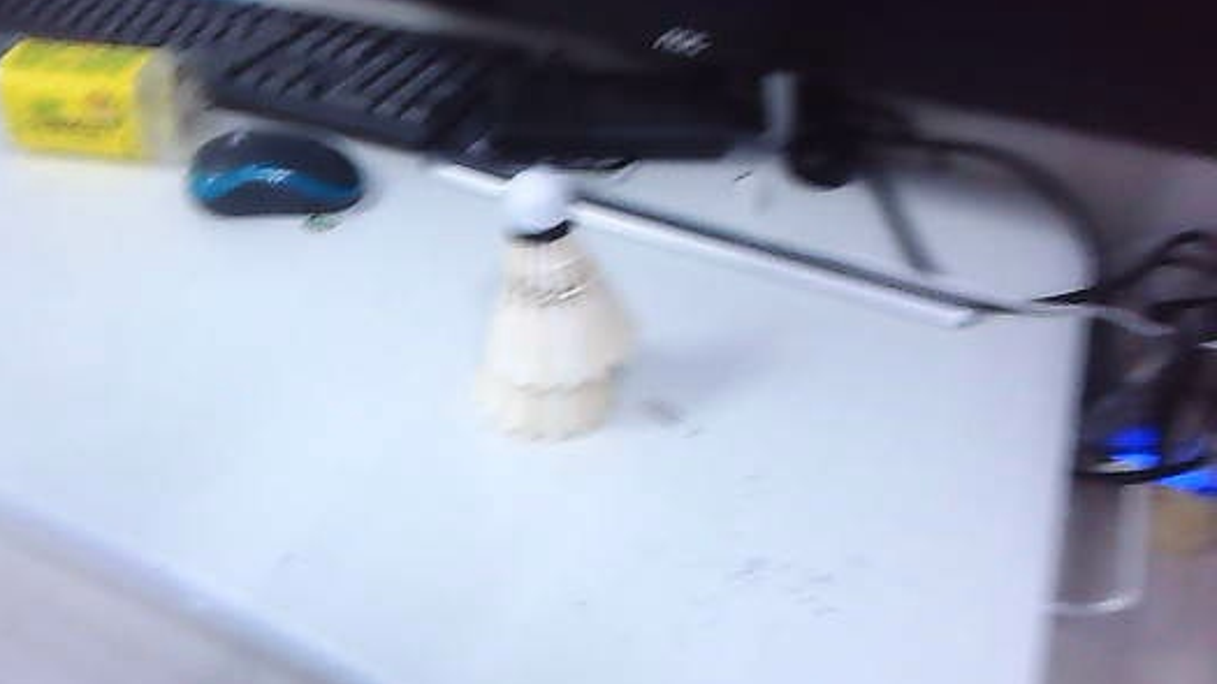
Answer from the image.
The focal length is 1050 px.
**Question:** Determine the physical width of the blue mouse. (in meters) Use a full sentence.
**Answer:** Width-wise, the blue mouse comes in at 0.044 m.

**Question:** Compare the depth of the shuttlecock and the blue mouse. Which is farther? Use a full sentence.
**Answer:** From the camera's viewpoint, the farther of the shuttlecock and the blue mouse is the blue mouse.

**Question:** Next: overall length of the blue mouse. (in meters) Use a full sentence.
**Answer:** The longest side of the blue mouse is approximately 0.090 m.

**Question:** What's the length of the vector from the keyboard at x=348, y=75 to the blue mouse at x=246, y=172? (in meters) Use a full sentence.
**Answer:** The segment joining the keyboard at x=348, y=75 and the blue mouse at x=246, y=172 has a length of 0.135 m.

